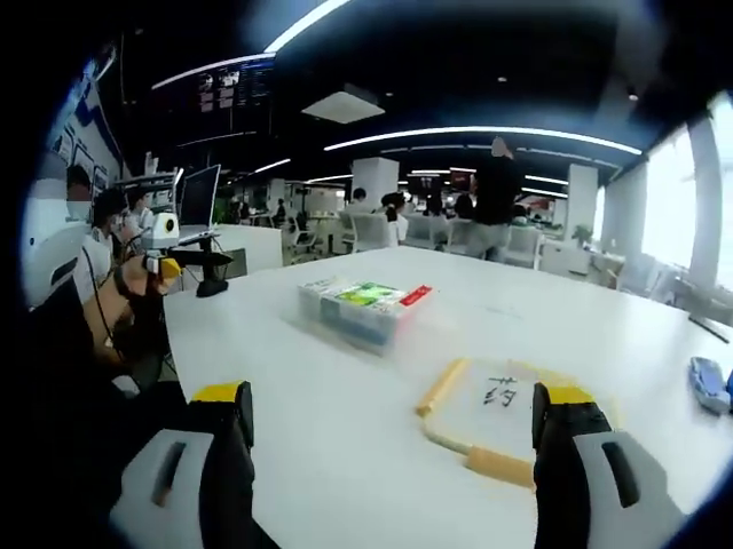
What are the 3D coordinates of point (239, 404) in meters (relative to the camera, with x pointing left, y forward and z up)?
(0.059, 0.072, -0.049)

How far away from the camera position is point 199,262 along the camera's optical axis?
0.346 metres

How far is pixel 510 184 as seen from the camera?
6.084 feet

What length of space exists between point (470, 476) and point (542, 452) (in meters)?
0.162

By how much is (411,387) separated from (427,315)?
0.228 metres

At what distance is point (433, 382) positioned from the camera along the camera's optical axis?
0.980 feet

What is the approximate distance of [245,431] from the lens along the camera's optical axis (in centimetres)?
6.8

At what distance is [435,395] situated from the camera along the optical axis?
25.2 centimetres

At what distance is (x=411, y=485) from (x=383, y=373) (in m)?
0.171

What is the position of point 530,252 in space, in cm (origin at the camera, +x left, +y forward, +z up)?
(-169.6, 257.8, 32.4)

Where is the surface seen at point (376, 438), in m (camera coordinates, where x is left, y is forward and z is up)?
(0.015, 0.207, -0.162)

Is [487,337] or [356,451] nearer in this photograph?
[356,451]

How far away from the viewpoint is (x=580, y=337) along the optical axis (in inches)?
15.51

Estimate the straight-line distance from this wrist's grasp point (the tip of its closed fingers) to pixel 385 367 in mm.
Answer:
211

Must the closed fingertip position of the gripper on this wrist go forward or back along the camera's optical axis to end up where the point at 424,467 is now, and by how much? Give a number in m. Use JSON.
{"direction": "forward", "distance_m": 0.046}

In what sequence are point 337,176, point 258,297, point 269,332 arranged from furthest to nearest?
point 337,176
point 258,297
point 269,332

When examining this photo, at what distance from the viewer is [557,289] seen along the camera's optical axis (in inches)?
28.33

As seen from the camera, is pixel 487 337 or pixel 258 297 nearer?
pixel 487 337

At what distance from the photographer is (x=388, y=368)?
1.064 ft

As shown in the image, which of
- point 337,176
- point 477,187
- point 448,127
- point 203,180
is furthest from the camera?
point 337,176

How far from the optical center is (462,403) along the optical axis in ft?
0.795

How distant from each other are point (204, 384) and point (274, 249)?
206.9 centimetres

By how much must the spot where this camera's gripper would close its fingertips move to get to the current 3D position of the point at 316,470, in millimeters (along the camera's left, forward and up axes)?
(78, 32, -118)

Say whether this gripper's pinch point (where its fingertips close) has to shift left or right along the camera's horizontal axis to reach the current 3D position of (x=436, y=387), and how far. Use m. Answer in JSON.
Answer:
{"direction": "right", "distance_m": 0.046}

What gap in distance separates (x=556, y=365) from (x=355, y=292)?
1.237 ft

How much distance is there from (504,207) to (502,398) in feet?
6.740

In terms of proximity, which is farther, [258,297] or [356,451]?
[258,297]
